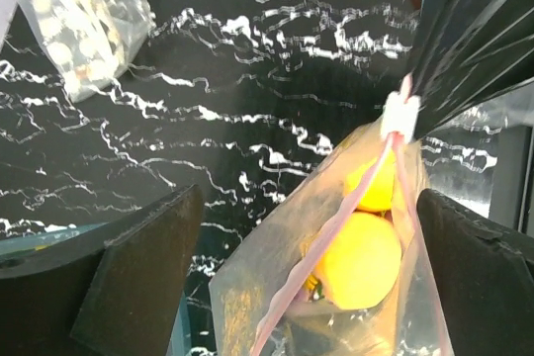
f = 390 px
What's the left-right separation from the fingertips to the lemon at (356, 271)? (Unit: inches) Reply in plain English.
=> The left-right offset of the lemon at (356, 271) with respect to the end effector is 1.4 inches right.
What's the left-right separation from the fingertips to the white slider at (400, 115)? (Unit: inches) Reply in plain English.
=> The left-right offset of the white slider at (400, 115) with respect to the end effector is 1.3 inches right.
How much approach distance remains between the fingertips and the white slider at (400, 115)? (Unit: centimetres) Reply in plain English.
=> The approach depth from the fingertips to the white slider at (400, 115) is about 1.6 centimetres.
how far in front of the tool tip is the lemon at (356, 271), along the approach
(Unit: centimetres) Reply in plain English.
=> The forward offset of the lemon at (356, 271) from the gripper's fingertips along the approach axis is 4.6 centimetres.
